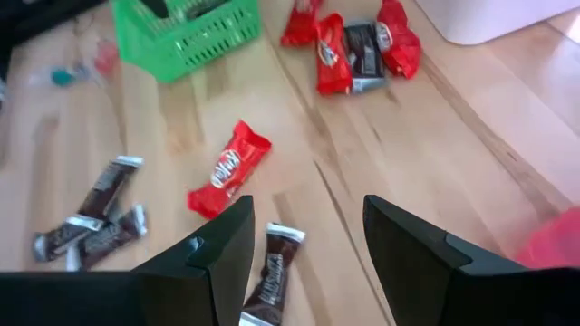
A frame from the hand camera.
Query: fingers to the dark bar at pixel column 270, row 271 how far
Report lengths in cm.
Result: 12 centimeters
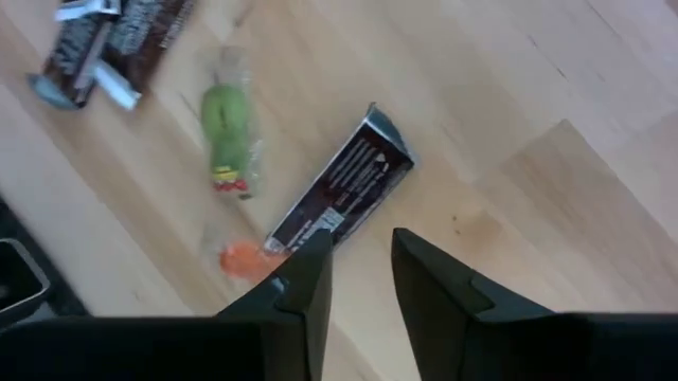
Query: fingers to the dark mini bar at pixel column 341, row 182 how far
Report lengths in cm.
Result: 4 centimeters
